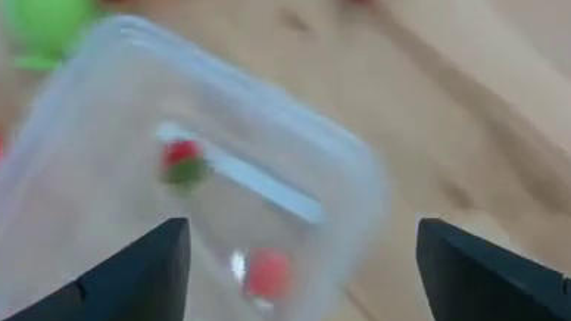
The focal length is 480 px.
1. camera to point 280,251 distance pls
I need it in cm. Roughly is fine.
approx. 28 cm
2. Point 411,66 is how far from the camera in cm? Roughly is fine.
approx. 29 cm
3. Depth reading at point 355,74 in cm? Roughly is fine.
approx. 29 cm
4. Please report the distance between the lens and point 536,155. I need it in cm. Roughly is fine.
approx. 27 cm
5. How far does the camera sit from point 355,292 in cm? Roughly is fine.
approx. 27 cm
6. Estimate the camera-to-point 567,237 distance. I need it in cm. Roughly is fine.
approx. 26 cm
